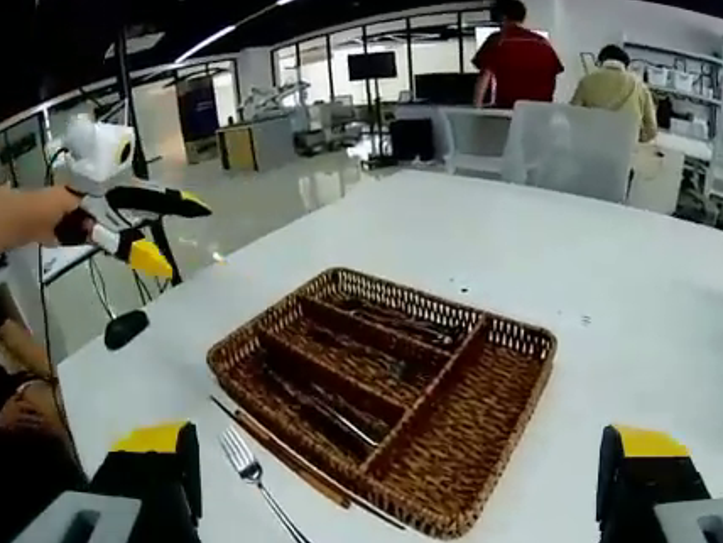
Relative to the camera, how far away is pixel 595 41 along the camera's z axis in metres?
3.244

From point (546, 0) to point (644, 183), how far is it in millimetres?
3514

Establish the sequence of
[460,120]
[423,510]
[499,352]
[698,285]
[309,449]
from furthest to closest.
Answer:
[460,120], [698,285], [499,352], [309,449], [423,510]

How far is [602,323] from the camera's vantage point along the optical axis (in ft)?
1.488

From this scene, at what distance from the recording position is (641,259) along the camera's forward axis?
603 millimetres

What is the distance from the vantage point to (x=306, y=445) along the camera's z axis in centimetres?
30.4

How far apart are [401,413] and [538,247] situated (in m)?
0.533

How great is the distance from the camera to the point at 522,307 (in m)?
0.523

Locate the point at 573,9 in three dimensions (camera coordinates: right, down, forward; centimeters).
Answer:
(278.7, -362.9, 324.1)

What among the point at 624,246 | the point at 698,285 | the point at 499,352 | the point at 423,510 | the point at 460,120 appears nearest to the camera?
the point at 423,510

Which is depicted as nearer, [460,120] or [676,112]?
[460,120]

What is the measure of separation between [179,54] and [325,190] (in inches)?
183.30

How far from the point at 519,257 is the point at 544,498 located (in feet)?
1.653

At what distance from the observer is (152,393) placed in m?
0.428

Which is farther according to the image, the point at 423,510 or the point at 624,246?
the point at 624,246

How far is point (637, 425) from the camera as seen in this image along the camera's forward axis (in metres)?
0.288

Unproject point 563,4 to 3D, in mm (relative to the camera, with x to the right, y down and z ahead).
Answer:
(2676, -3737, 3300)

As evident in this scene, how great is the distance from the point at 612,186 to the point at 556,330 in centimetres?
76.0

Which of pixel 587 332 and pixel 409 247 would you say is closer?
pixel 587 332

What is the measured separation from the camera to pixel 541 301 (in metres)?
0.528

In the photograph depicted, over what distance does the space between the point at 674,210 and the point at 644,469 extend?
3061 mm

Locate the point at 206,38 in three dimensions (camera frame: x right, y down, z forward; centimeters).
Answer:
(-288.3, -413.9, 497.4)

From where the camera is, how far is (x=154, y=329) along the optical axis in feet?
1.867
